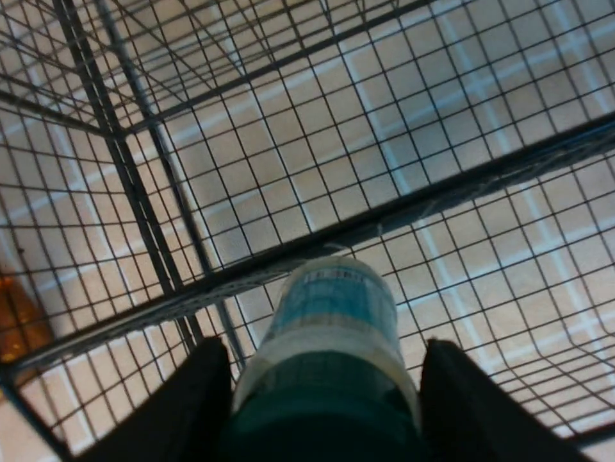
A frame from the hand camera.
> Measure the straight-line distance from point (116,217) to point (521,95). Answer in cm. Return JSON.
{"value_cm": 20.3}
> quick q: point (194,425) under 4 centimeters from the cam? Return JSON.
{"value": false}
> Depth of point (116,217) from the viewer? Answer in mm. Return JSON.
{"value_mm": 291}
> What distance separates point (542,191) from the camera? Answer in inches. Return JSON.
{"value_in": 10.4}
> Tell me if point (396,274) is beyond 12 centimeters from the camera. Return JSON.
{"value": true}
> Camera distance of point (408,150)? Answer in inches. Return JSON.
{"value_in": 10.7}
